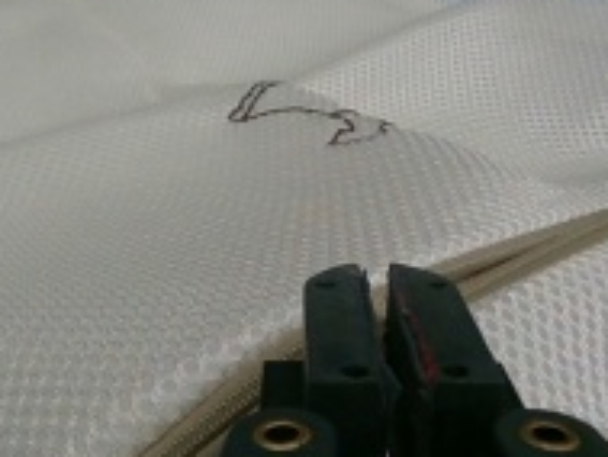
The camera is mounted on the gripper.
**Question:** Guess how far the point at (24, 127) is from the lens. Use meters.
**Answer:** 0.317 m.

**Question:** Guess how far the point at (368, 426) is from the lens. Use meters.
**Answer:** 0.077 m.

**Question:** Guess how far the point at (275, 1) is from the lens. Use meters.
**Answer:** 0.435 m.

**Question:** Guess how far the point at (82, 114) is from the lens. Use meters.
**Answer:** 0.329 m.

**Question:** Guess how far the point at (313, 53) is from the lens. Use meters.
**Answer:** 0.397 m.

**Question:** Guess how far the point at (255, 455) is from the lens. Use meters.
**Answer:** 0.068 m.

